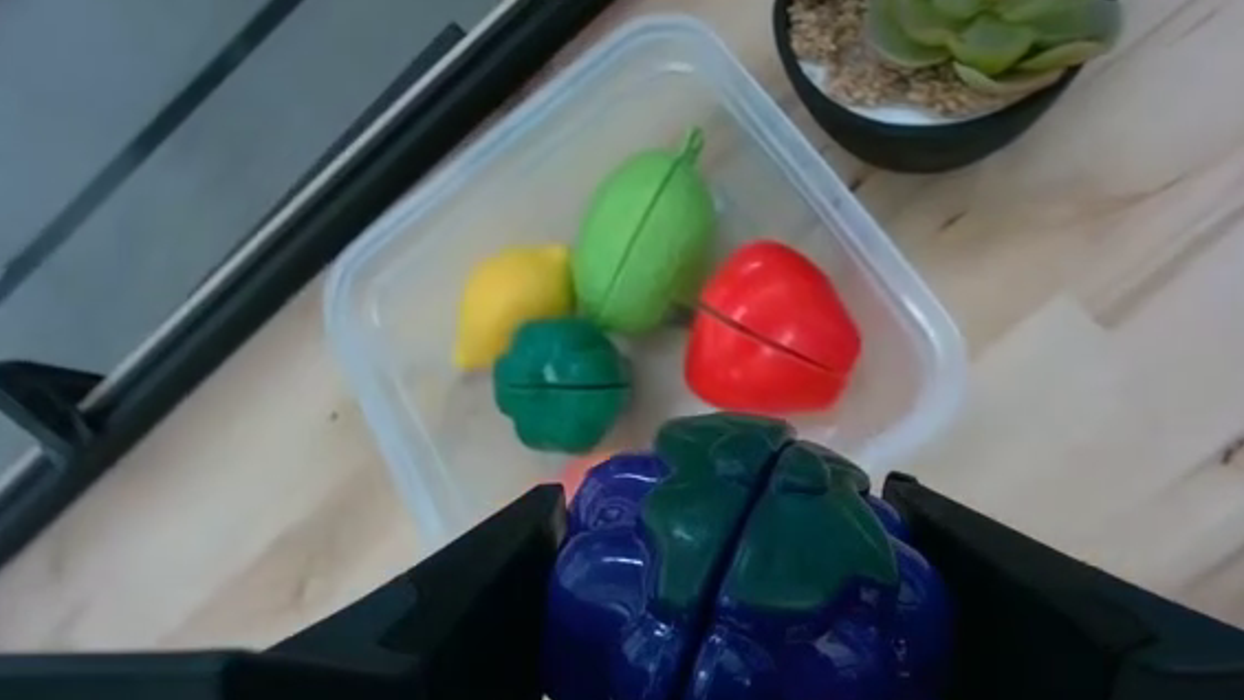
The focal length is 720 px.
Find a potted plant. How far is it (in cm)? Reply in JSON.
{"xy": [943, 64], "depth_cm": 21.3}
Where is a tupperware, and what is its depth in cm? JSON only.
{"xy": [393, 392], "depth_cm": 25.1}
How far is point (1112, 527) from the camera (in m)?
0.233
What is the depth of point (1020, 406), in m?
0.247
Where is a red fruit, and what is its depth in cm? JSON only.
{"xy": [773, 333], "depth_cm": 22.2}
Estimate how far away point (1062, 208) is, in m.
0.254
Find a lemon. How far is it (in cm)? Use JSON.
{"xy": [511, 304], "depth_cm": 26.9}
